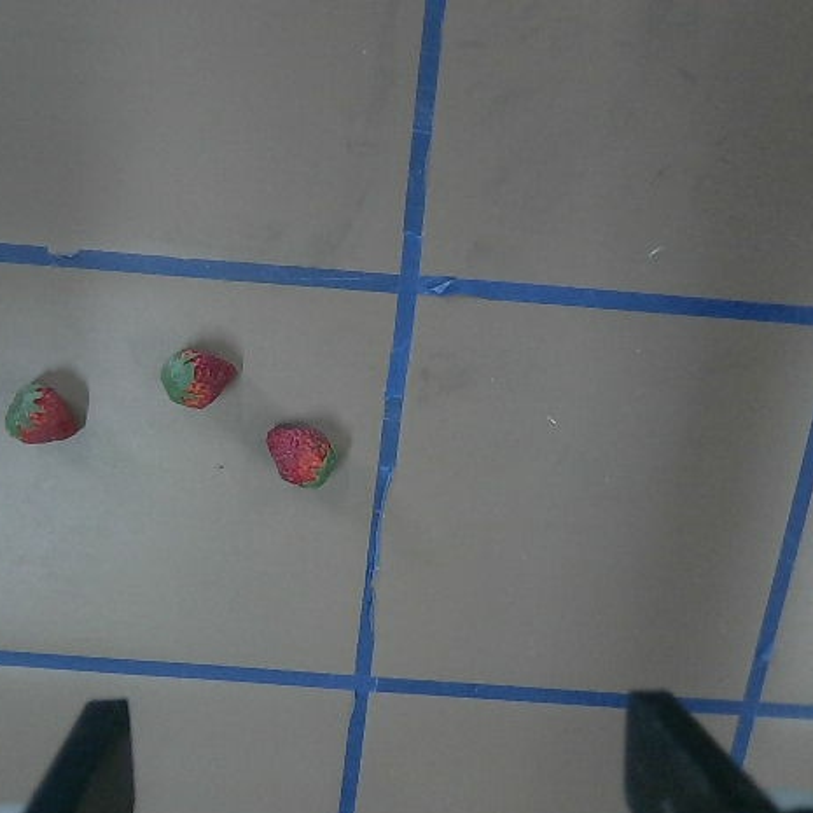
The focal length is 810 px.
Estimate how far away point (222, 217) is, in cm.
41.9
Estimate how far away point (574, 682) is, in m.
0.488
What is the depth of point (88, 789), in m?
0.118
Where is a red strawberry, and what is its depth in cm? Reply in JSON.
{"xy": [194, 376], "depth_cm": 41.0}
